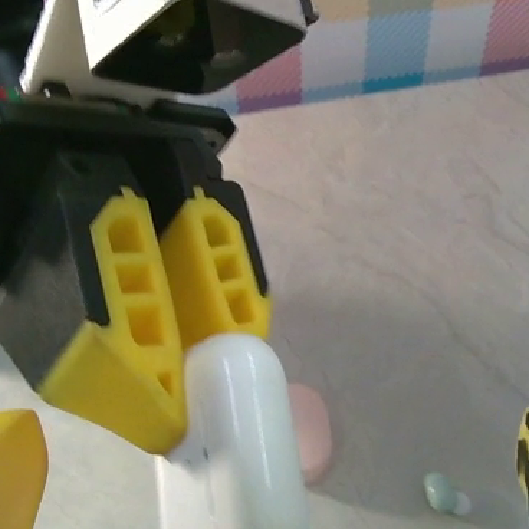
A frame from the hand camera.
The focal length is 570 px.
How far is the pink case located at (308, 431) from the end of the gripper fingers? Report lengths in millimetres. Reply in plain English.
Around 267 mm to the pink case located at (308, 431).
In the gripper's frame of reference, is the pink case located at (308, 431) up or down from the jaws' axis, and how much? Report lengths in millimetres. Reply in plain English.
For the arm to point straight at the pink case located at (308, 431), its up/down shift in the tool frame is 191 mm down.
